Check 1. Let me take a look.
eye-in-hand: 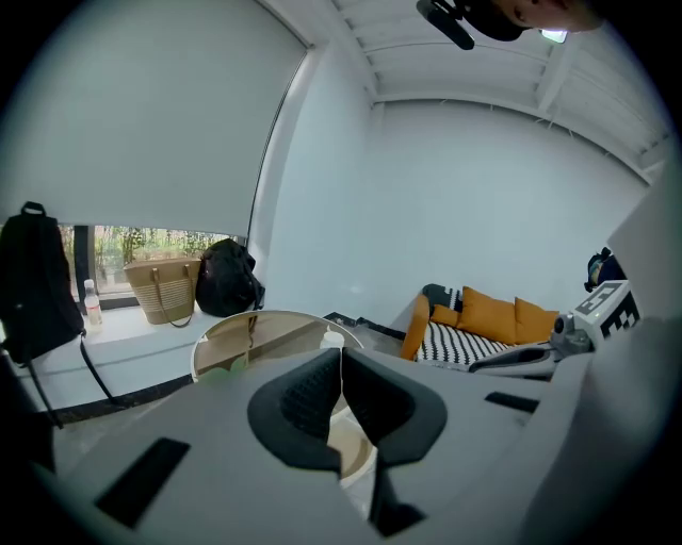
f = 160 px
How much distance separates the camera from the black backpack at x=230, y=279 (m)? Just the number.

0.630

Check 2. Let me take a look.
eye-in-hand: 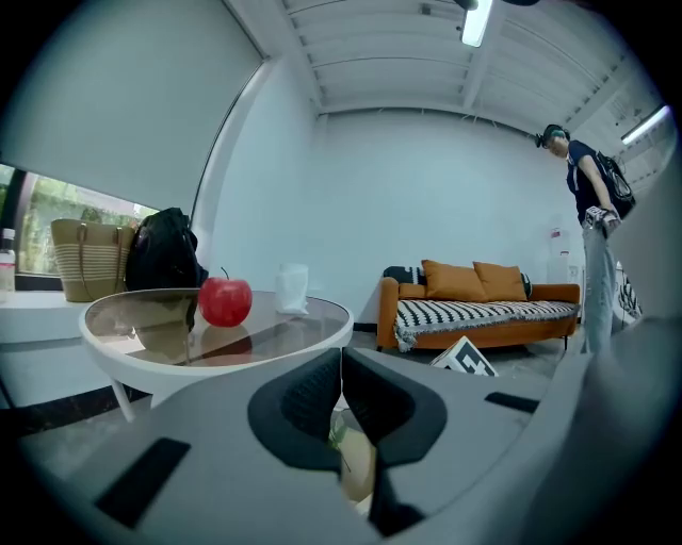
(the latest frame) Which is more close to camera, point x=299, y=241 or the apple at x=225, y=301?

apple at x=225, y=301

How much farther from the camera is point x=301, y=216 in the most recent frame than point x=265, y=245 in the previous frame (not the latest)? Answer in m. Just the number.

0.694

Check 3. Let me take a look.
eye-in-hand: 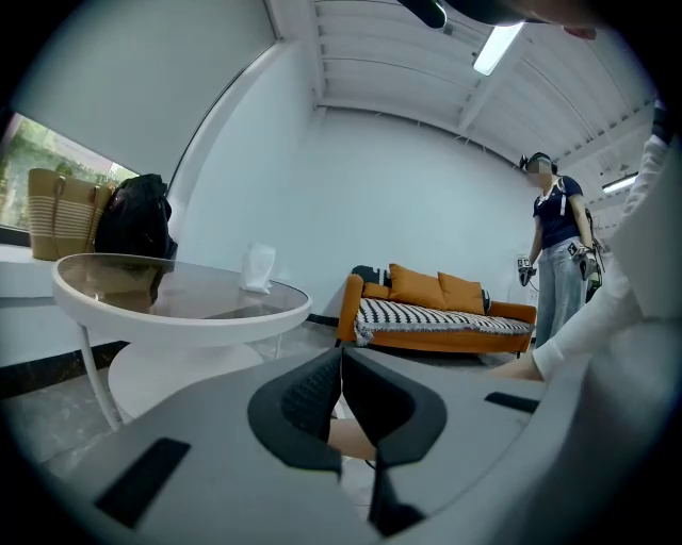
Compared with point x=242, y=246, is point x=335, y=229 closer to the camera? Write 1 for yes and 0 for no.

0

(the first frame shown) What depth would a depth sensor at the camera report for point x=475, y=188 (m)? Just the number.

1.183

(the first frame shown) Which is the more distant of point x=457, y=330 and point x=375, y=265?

point x=375, y=265

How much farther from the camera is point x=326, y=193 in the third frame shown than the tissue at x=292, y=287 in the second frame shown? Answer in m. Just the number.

1.343

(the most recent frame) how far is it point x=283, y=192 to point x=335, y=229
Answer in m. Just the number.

0.680

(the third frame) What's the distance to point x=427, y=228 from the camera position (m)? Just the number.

1.638

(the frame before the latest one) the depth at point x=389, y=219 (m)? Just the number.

1.573

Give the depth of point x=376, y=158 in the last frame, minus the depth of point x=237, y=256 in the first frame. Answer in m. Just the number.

1.019

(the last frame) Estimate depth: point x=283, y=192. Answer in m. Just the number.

1.572

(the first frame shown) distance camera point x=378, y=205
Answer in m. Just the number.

1.643

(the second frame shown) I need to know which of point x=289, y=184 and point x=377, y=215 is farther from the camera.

point x=377, y=215

